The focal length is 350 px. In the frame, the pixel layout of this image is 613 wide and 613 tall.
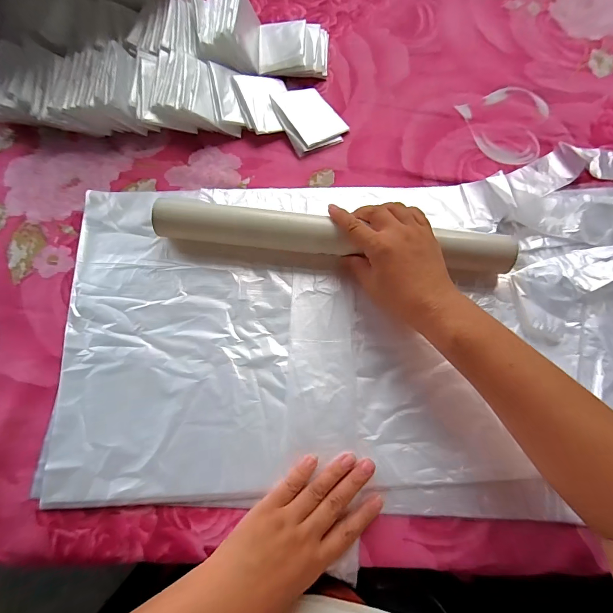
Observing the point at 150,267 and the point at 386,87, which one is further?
the point at 386,87

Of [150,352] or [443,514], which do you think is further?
[150,352]

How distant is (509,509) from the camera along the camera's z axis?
0.295 m

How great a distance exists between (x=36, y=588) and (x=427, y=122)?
1.200 m

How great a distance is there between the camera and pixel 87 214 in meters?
0.373

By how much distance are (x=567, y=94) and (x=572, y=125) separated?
0.054m

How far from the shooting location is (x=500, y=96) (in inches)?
17.72

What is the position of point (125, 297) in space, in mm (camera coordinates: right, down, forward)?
(-183, -9, 350)

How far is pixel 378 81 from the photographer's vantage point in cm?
46.1

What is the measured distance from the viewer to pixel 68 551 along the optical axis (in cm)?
29.1

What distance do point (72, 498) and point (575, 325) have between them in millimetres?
486

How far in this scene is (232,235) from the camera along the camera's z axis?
345 mm

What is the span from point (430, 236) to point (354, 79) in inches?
11.33

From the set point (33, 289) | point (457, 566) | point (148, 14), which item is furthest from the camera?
point (148, 14)

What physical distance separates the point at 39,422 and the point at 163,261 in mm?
184

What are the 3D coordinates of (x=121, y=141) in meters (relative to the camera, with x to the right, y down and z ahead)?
(-0.222, -0.198, 0.414)

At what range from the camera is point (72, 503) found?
0.295 metres

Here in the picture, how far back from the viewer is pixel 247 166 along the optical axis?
0.411m

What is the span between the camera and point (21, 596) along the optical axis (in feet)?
2.499

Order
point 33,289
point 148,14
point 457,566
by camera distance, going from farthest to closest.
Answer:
point 148,14, point 33,289, point 457,566

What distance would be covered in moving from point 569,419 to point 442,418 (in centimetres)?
10.0

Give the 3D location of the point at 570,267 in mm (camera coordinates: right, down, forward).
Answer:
(270, -40, 355)

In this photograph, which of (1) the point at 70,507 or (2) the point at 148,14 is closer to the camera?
(1) the point at 70,507
